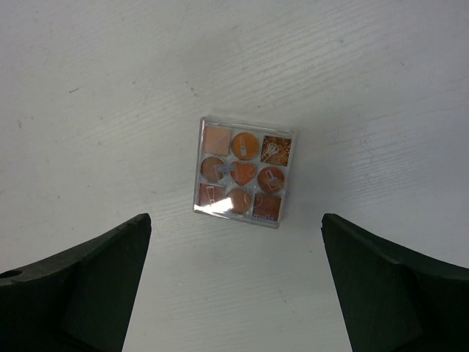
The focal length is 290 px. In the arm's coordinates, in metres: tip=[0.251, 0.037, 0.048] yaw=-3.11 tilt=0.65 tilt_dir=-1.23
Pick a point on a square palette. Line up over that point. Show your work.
Square palette: at (243, 158)
Going straight down, the gripper lands at: (253, 193)
Error right in the image ≈ -0.007 m
Error up in the image ≈ 0.025 m
Image right, in the arm's axes = (cos(yaw), sin(yaw)) = (cos(-3.11), sin(-3.11)) = (-1.000, -0.032)
Image up, in the arm's axes = (-sin(yaw), cos(yaw)) = (0.032, -1.000)
Move = error right * image right + error up * image up = -0.007 * (-1.000, -0.032) + 0.025 * (0.032, -1.000) = (0.008, -0.025) m
Goal = tip + move = (0.251, 0.037) + (0.008, -0.025) = (0.259, 0.012) m
Distance to move = sqrt(0.008^2 + (-0.025)^2) = 0.026 m
Lined up before moving (within 0.02 m)? 0.026 >= 0.02, so no
